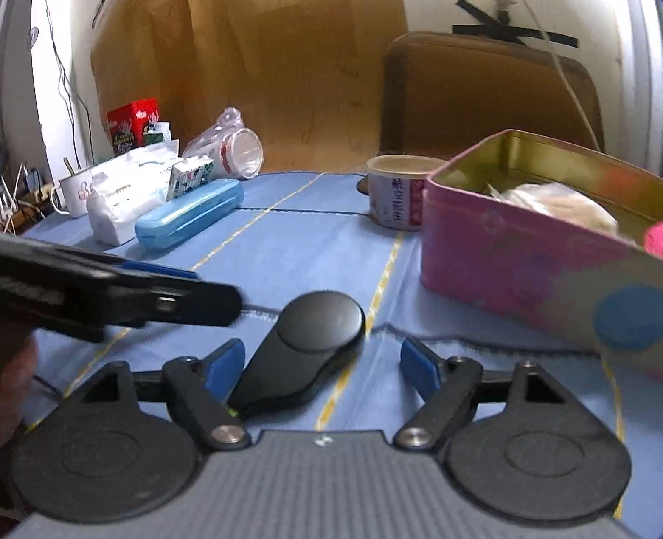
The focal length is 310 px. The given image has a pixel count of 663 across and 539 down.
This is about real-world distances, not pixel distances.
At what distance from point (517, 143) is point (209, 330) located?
41.4 centimetres

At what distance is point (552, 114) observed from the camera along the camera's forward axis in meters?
0.334

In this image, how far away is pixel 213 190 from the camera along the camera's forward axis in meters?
0.319

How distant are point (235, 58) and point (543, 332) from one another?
610 mm

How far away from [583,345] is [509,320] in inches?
1.99

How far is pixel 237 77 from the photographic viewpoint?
0.491m

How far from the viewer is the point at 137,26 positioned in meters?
0.442

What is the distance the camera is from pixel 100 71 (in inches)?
20.07

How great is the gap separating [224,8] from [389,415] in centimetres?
65.6

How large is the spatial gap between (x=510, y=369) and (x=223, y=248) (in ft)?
0.788

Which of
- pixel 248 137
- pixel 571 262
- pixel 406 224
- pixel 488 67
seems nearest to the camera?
pixel 571 262

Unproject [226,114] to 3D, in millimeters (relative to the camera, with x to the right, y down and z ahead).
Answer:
(-190, -283, 505)

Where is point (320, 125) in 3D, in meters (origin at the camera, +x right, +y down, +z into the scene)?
(-0.018, -0.248, 0.508)

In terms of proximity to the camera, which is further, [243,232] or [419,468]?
[243,232]

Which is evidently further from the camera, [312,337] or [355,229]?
[355,229]

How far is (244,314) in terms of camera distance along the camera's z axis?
7.57 inches

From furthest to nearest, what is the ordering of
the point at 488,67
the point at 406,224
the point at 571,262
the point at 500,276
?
the point at 488,67 > the point at 406,224 > the point at 500,276 > the point at 571,262

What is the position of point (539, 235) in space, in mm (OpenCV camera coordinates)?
(103, -17, 131)

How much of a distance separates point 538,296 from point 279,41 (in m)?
0.539

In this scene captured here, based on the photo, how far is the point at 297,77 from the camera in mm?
470

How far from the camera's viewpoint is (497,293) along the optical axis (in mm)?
163

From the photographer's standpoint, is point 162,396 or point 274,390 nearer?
point 162,396

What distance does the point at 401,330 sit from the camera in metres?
0.168
